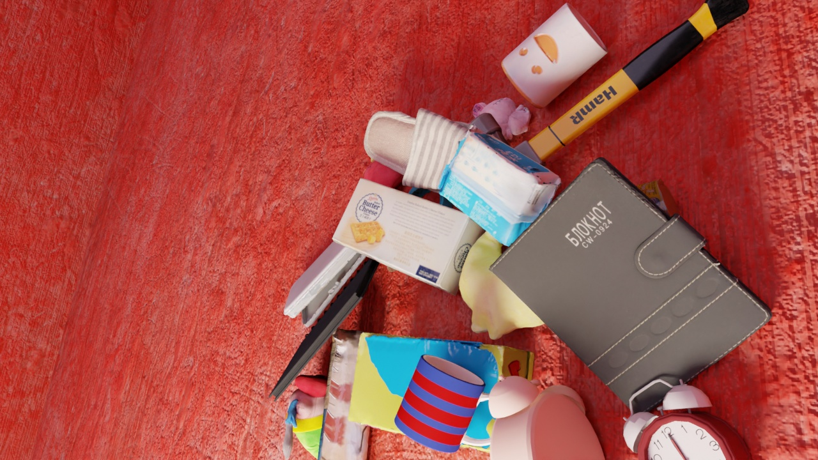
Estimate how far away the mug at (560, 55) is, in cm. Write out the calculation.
Edges: (516, 89), (590, 26)
Actual span ≈ 12.3 cm
Span in pixels = sqrt((590 - 516)^2 + (89 - 26)^2) = 97 px
Focal length ≈ 590 px
Distance from the camera = focal length * actual span / span in pixels = 590 * 12.3 / 97 = 74.8 cm
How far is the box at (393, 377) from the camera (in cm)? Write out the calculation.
Edges: (357, 348), (532, 375)
Actual span ≈ 21.7 cm
Span in pixels = sqrt((532 - 357)^2 + (375 - 348)^2) = 177 px
Distance from the camera = focal length * actual span / span in pixels = 590 * 21.7 / 177 = 72.3 cm
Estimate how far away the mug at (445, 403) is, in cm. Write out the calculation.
Edges: (455, 363), (421, 444)
Actual span ≈ 9.3 cm
Span in pixels = sqrt((455 - 421)^2 + (444 - 363)^2) = 88 px
Distance from the camera = focal length * actual span / span in pixels = 590 * 9.3 / 88 = 62.4 cm
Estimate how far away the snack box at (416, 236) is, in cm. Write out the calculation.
Edges: (345, 207), (465, 259)
Actual span ≈ 18.6 cm
Span in pixels = sqrt((465 - 345)^2 + (259 - 207)^2) = 131 px
Distance from the camera = focal length * actual span / span in pixels = 590 * 18.6 / 131 = 83.8 cm
